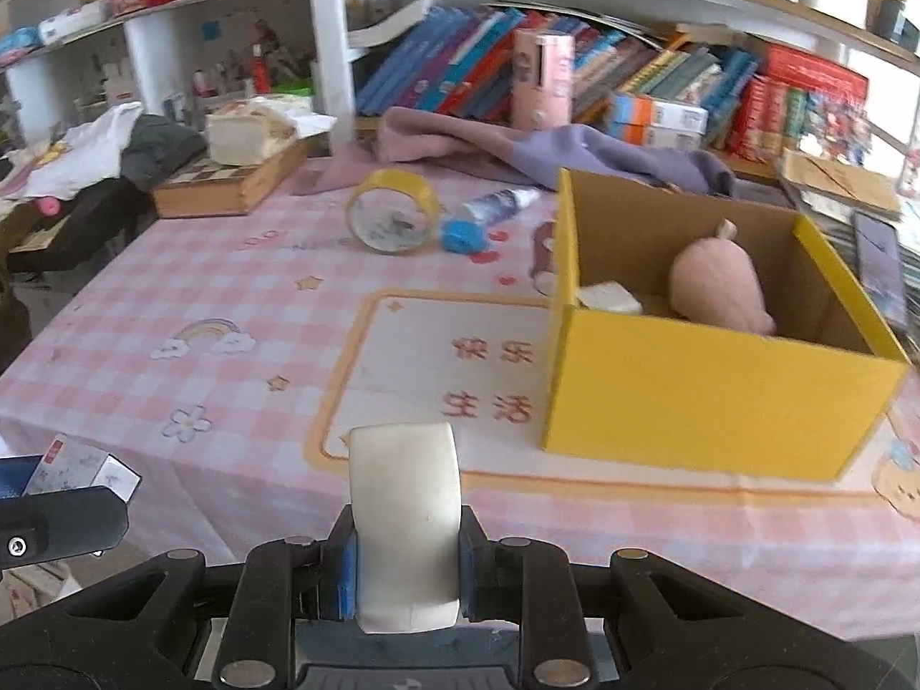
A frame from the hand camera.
To drag the blue-capped tube away from the pinkish stuffed toy, should I pull it rightward in the picture?
A) yes
B) no
B)
If the pinkish stuffed toy's image x-coordinate (increasing rightward) were mistakenly reported using the blue-capped tube's, would the value be too small or too large?
A) too large
B) too small
B)
Hooking the wooden chessboard case at (228,187) and towing it rightward across the picture would take it which way, toward the centre or away from the centre?
A) toward the centre
B) away from the centre
A)
